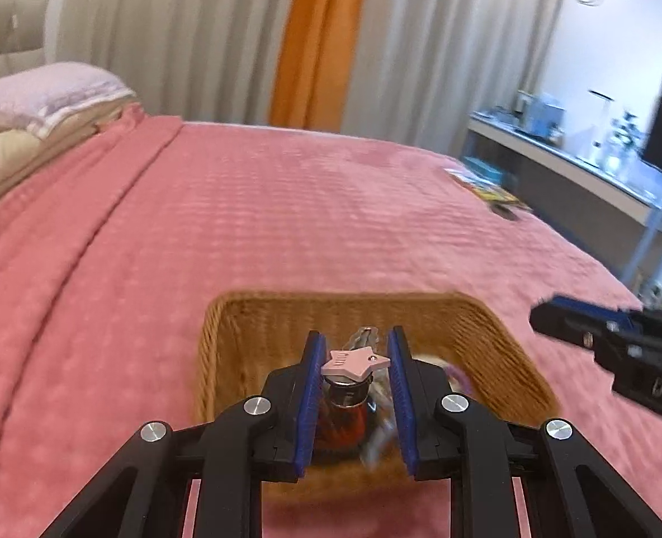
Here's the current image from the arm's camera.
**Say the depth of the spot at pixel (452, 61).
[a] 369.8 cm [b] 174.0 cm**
[b]

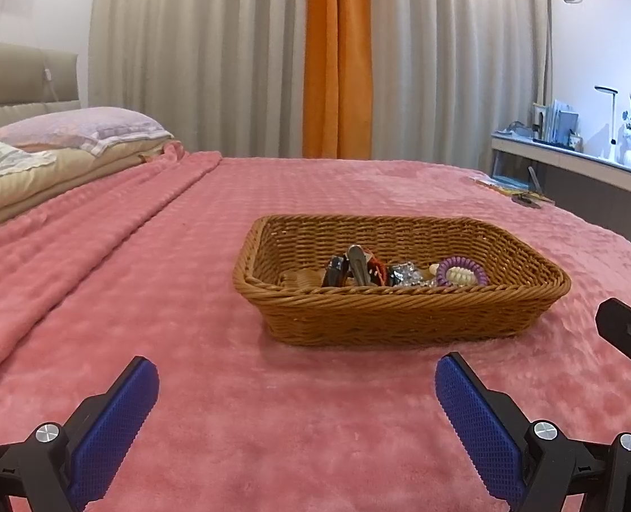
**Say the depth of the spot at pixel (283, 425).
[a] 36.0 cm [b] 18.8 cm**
[b]

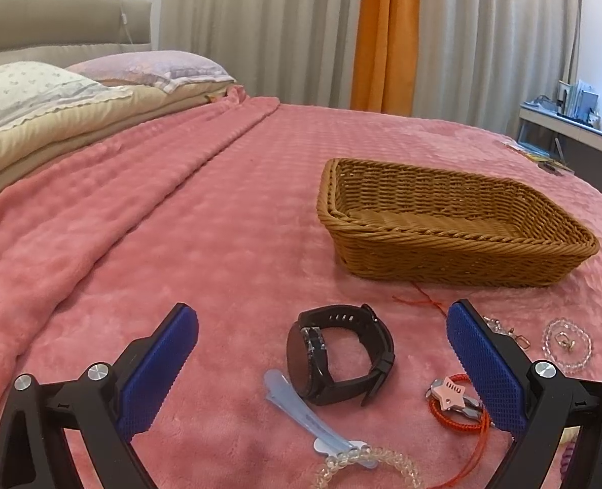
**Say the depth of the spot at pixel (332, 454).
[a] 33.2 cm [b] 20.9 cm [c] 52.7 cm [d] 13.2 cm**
[d]

